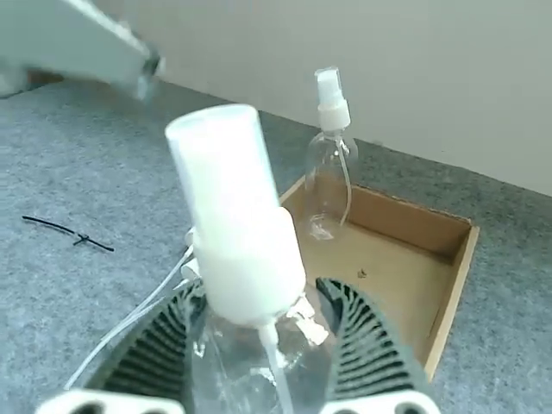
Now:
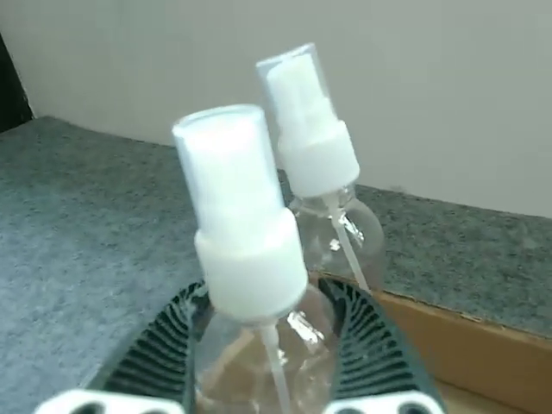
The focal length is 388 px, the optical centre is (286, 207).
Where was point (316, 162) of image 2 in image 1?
[333, 116]
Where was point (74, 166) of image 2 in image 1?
[156, 106]
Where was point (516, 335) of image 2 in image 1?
[413, 206]
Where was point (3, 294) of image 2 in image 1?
[139, 178]
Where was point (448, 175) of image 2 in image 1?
[410, 136]
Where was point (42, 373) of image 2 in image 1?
[176, 215]
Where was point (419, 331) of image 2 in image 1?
[371, 205]
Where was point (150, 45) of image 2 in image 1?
[220, 24]
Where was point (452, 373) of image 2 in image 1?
[384, 227]
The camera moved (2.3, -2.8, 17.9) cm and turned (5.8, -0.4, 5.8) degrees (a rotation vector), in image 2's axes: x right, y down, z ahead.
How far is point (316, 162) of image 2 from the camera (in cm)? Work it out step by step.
Match in image 1: (333, 116)
Lens distortion: small
Without the rotation = (333, 116) rotated by (-5.8, 0.4, -5.8) degrees = (328, 152)
Disparity in x = 328 − 316 = 12 px
Pixels from centre = 328 − 286 = 42 px
Depth = (focal length × move right − pixels from centre × move ahead) ÷ disparity = (388 × 2.3 − 42 × 17.9) ÷ 12 = (892.4 − 751.8) ÷ 12 = 140.6 ÷ 12 = 11.7 cm
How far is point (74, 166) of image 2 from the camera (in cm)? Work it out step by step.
Match in image 1: (156, 106)
Lens distortion: small
Without the rotation = (156, 106) rotated by (-5.8, 0.4, -5.8) degrees = (154, 160)
Disparity in x = 154 − 74 = 80 px
Pixels from centre = 154 − 286 = -132 px
Depth = (focal length × move right − pixels from centre × move ahead) ÷ disparity = (388 × 2.3 − (-132) × 17.9) ÷ 80 = (892.4 − (-2362.8)) ÷ 80 = 3255.2 ÷ 80 = 40.7 cm
